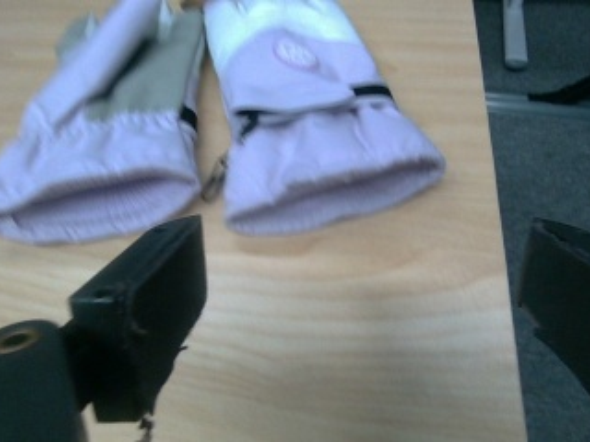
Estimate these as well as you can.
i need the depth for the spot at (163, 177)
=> Approx. 21.2 cm.
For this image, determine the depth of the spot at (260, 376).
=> Approx. 17.2 cm.
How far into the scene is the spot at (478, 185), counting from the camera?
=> Approx. 22.2 cm.
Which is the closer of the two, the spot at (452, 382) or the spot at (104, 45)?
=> The spot at (452, 382).
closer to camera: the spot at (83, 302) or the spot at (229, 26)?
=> The spot at (83, 302).
